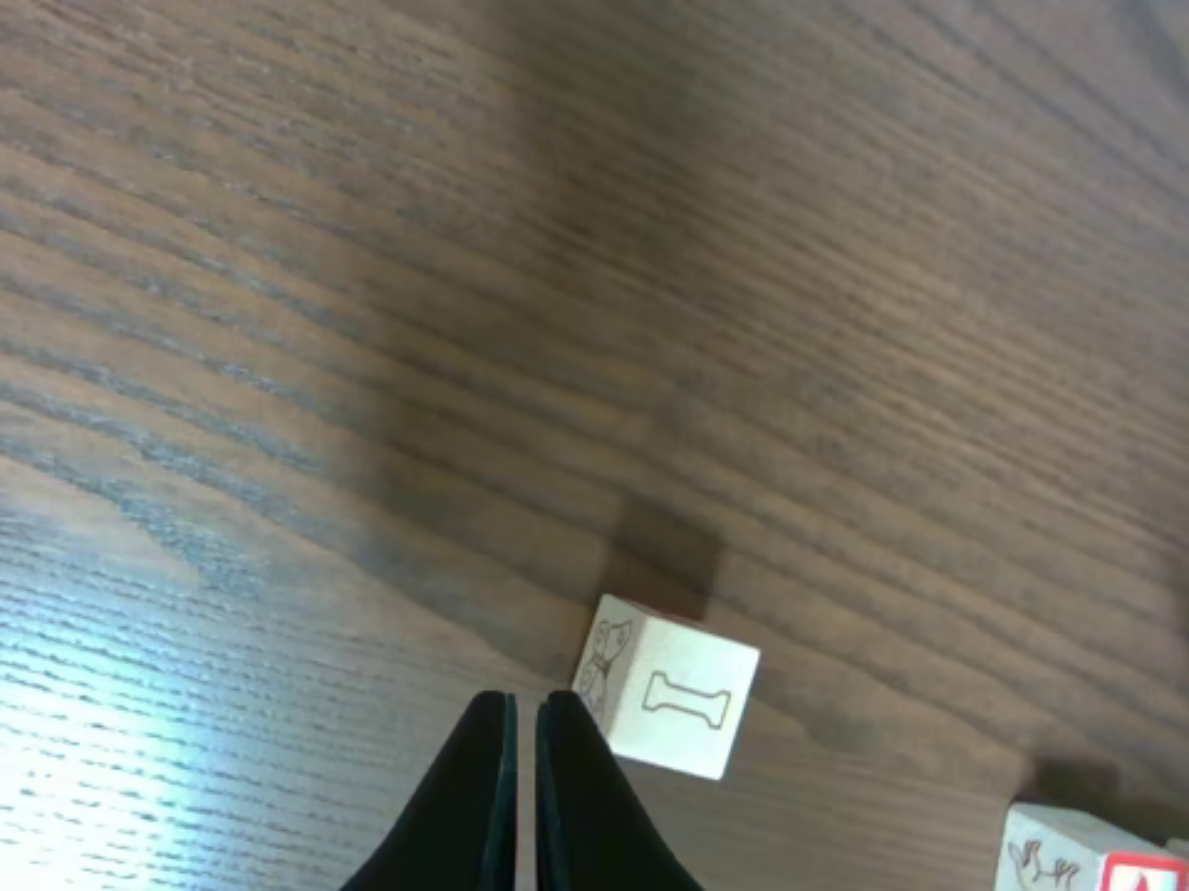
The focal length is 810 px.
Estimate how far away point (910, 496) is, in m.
0.226
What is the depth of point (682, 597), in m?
0.207
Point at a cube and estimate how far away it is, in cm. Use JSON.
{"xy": [660, 684], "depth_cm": 17.3}
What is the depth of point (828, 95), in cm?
21.9
